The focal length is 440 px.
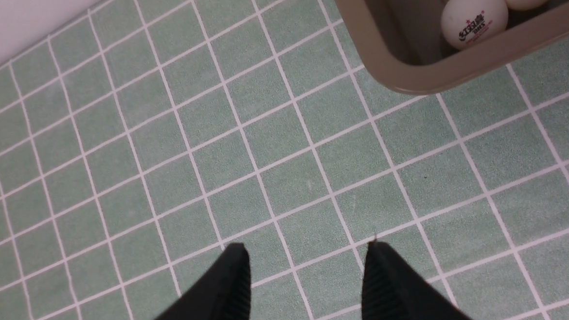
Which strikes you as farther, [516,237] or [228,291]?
[516,237]

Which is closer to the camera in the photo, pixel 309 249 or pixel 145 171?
pixel 309 249

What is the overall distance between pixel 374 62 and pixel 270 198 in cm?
14.3

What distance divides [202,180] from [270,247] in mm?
78

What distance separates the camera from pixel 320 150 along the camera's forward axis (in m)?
0.325

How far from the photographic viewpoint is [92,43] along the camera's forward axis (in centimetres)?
40.0

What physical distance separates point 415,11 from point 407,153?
10.1 centimetres

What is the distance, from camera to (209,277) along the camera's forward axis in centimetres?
9.4

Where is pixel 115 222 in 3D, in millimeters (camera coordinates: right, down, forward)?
(-142, 52, 372)

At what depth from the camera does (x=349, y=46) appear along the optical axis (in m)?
0.327

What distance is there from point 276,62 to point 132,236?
0.184 meters

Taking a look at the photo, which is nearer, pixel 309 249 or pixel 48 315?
pixel 309 249

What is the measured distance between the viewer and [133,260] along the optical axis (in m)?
0.362

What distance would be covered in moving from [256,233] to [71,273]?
0.562ft

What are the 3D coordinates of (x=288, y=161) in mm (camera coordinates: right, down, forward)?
(3, 1, 332)

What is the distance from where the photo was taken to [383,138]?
0.312 meters

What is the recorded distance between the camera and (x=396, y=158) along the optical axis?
1.010 ft

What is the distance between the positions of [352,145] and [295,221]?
0.070 metres

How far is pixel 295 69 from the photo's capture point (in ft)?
1.110

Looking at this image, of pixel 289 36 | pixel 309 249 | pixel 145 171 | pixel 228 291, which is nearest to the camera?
pixel 228 291

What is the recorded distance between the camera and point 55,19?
0.408 metres

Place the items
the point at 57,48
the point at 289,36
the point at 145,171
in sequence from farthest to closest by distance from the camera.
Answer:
the point at 57,48 → the point at 145,171 → the point at 289,36

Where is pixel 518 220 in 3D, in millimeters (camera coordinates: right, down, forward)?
(151, 39, 280)
